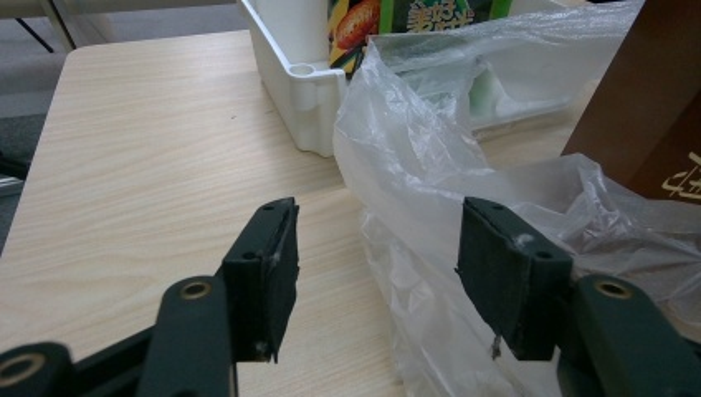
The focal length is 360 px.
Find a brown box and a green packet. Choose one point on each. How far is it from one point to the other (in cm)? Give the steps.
Brown box: pixel (635, 134), depth ≈ 11.9 cm
Green packet: pixel (433, 20), depth ≈ 31.3 cm
Difference in the image plane ≈ 13.7 cm
Depth difference = 31.3 - 11.9 = 19.4 cm
Total distance = √(difference in the image plane² + depth difference²) = √(13.7² + 19.4²) = 23.7 cm
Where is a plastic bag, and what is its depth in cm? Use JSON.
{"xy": [410, 156], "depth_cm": 15.9}
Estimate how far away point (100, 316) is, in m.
0.190
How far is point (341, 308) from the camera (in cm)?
20.2
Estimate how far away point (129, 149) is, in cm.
28.9
